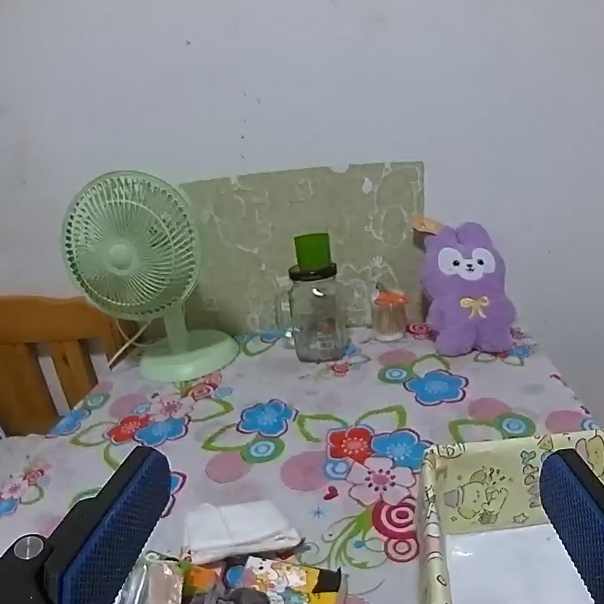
- If a pointer moved straight across the picture from right to left, would it pass the green desk fan before the green cap at (x=311, y=248)?
- no
- To separate the purple plush rabbit from the green desk fan by inserting the gripper between them, on which side of the purple plush rabbit does it enter in the image, left or right?
- left
- To remove the purple plush rabbit from the shot by discarding one half, right or left, which half goes?
- right
